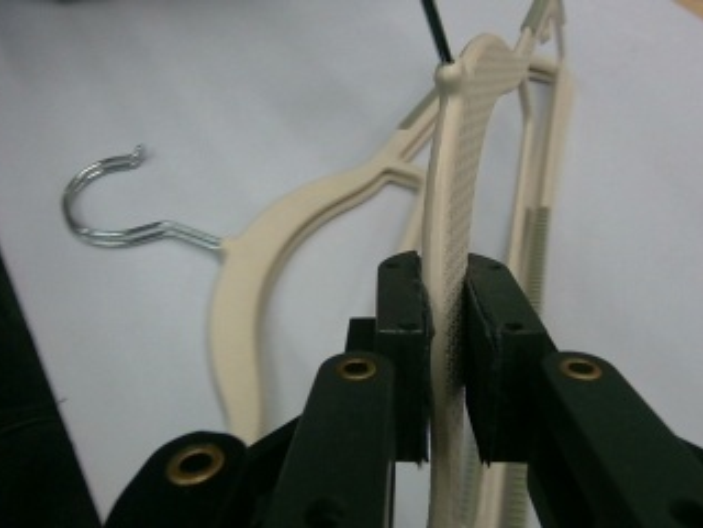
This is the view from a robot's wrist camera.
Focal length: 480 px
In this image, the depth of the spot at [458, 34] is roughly 0.318 metres.
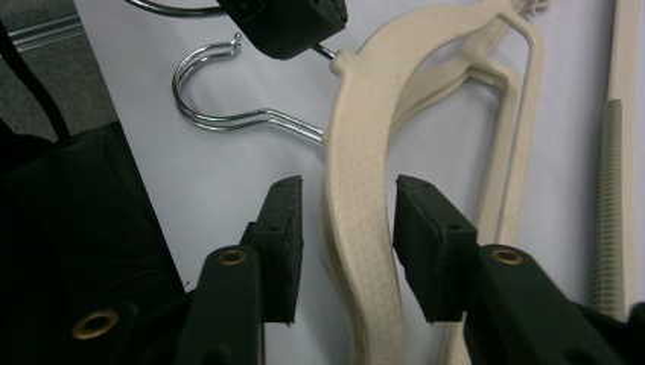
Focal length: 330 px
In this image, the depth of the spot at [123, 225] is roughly 0.220 metres.
